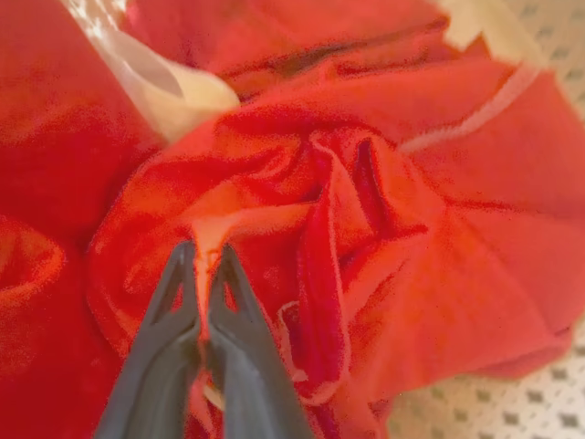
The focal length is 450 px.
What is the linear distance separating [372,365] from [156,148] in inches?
4.53

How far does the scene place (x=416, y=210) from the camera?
0.548ft

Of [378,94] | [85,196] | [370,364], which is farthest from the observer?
[370,364]

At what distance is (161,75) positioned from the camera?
13.5cm

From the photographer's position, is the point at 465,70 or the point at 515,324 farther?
the point at 515,324

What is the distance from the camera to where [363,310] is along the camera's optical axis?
178 mm

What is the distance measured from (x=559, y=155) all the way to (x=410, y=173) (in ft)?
0.189

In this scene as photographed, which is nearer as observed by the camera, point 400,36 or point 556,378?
point 400,36

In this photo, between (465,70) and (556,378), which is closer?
(465,70)

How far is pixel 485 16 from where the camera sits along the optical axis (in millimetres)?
218

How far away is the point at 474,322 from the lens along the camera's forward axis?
0.599ft

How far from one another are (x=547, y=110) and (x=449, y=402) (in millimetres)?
123

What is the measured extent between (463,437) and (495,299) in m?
0.058

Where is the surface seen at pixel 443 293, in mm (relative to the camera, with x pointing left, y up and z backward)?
(-56, -28, -182)

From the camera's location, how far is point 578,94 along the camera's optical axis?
21.9 centimetres

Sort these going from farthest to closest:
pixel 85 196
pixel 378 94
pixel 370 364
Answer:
pixel 370 364 > pixel 378 94 > pixel 85 196

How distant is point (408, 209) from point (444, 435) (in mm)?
100

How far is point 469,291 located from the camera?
0.182 metres

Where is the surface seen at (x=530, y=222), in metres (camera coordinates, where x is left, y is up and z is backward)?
(-0.089, -0.001, -0.185)

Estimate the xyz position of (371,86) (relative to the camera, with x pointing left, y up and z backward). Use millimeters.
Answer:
(-24, 42, -145)

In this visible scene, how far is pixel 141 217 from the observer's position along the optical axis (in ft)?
0.421

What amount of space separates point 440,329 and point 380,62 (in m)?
0.103

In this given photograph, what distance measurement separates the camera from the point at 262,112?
13.3cm
